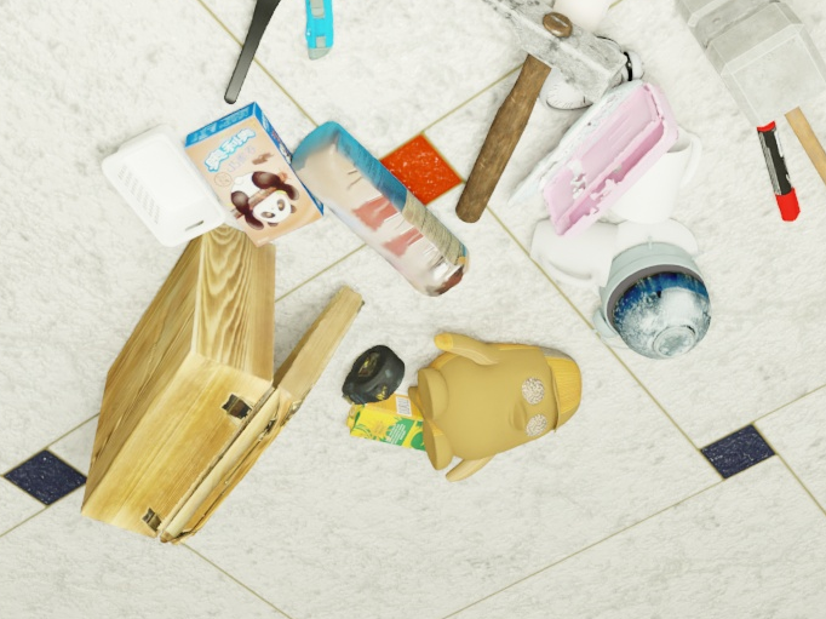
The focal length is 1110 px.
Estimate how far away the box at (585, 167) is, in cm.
115.7
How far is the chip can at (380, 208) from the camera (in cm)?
121.4
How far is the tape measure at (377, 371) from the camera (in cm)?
136.1
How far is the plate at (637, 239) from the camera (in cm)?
132.0
